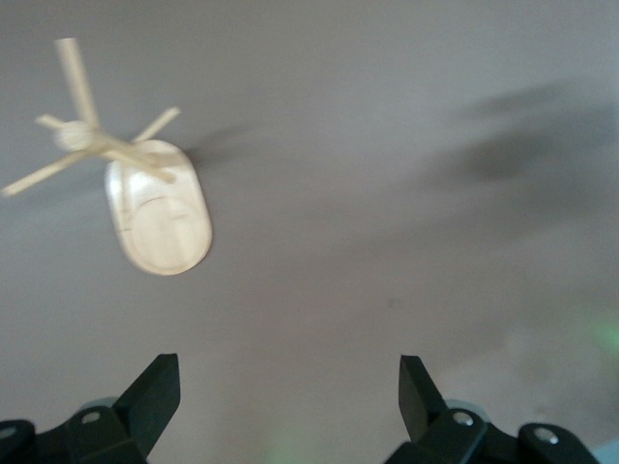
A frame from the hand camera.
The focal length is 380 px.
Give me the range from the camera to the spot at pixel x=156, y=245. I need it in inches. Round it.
Its depth is about 24 in.

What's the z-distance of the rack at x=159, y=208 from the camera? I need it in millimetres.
It's about 603 mm away.

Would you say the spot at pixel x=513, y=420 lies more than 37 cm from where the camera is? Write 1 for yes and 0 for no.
1

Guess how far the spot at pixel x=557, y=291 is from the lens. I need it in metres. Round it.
0.80 m, roughly.

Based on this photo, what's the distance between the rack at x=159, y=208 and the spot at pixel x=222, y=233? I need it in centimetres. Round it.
That's roughly 11 cm.

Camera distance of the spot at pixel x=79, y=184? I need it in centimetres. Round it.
Approximately 58 cm.

